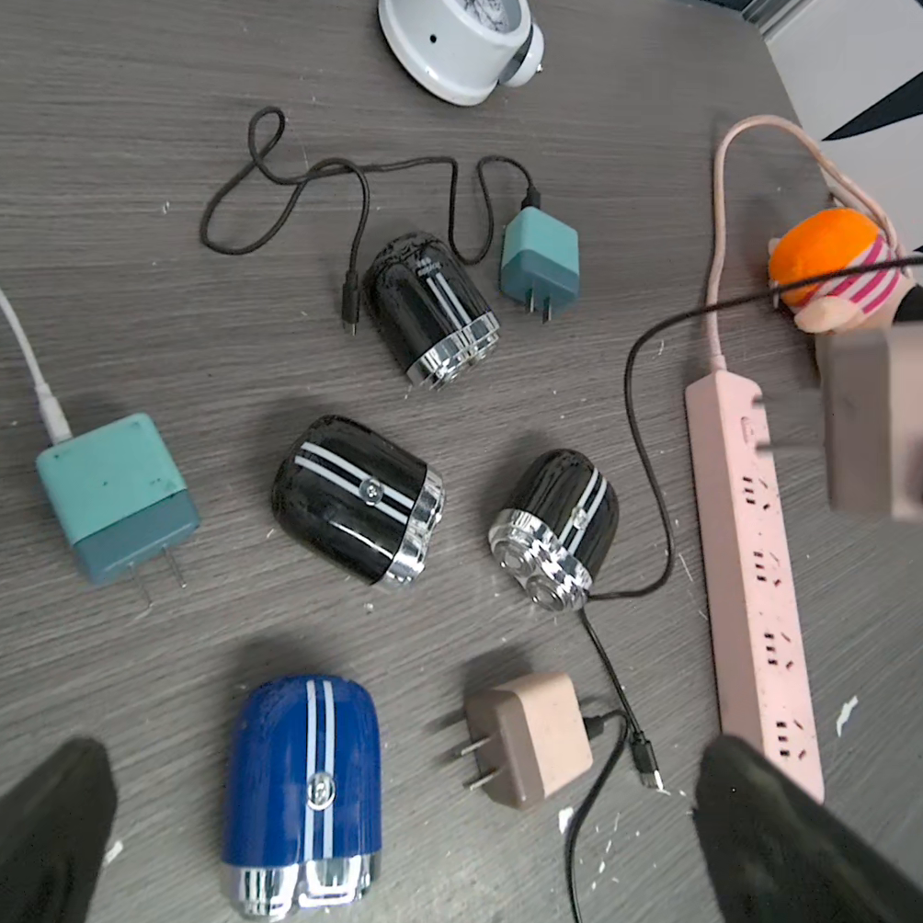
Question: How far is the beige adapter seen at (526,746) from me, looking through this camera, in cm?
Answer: 25.8 centimeters

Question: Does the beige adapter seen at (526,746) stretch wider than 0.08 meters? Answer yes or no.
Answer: no

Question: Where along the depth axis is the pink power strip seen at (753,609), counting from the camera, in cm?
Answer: 34.5 centimeters

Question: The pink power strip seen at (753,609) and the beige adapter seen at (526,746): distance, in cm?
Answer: 17.2 centimeters

